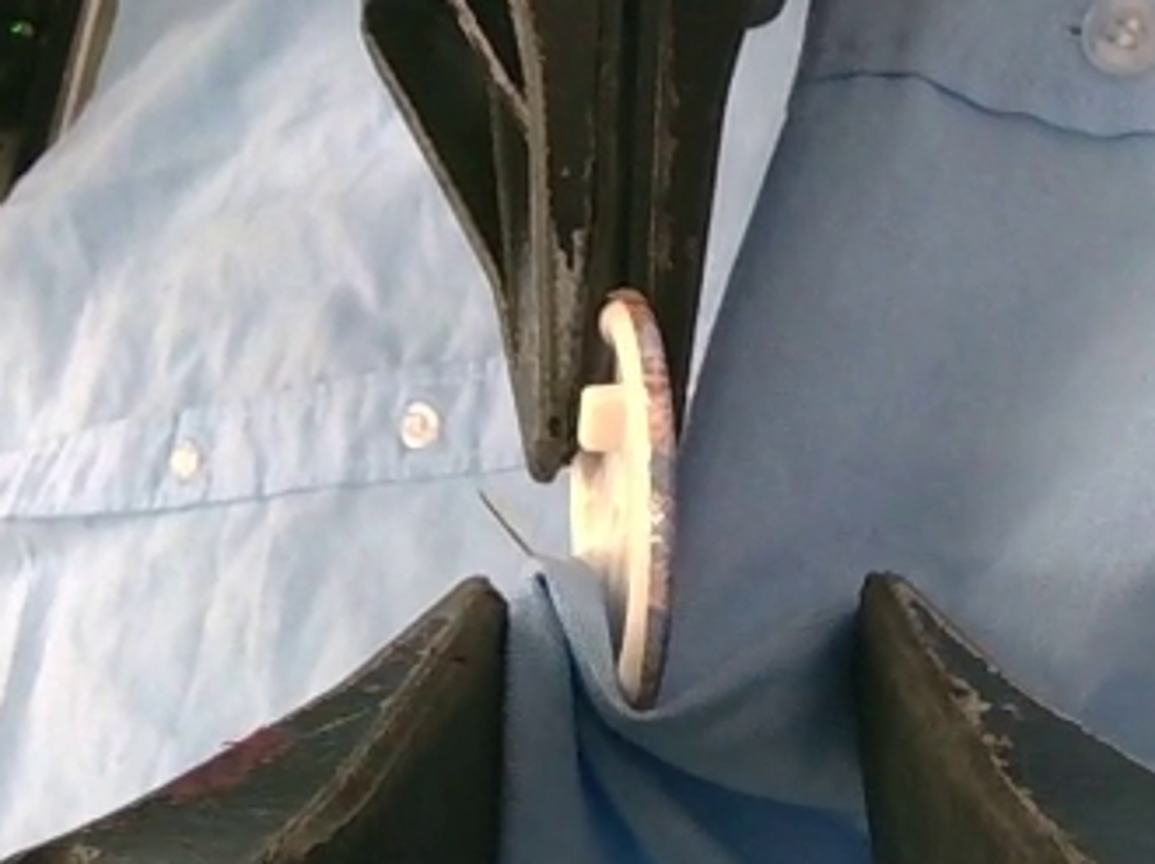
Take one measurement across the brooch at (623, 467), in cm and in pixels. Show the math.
True size ~ 4.0 cm
Edges: (623, 292), (623, 690)
Size in pixels = 690 - 292 = 398 px
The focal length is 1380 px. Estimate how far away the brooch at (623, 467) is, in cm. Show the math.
Distance = focal length * true size / size in pixels = 1380 * 4.0 / 398 = 13.9 cm
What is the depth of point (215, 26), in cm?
46.8
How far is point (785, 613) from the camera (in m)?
0.152
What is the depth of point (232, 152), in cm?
44.0
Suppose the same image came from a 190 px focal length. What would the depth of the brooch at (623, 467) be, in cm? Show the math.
Distance = focal length * true size / size in pixels = 190 * 4.0 / 398 = 1.9 cm
